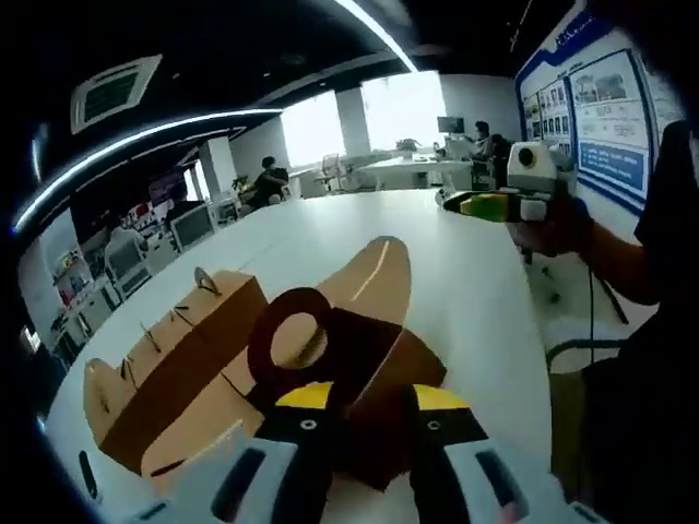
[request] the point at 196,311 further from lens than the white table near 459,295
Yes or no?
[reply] No.
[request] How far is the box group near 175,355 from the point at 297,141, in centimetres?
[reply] 515.8 cm.
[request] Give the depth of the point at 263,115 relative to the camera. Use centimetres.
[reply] 370.0 cm.
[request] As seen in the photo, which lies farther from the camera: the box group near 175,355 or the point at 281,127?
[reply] The point at 281,127.
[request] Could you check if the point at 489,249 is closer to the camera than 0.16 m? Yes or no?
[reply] No.
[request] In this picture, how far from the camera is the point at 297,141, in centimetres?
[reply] 410.5 cm.
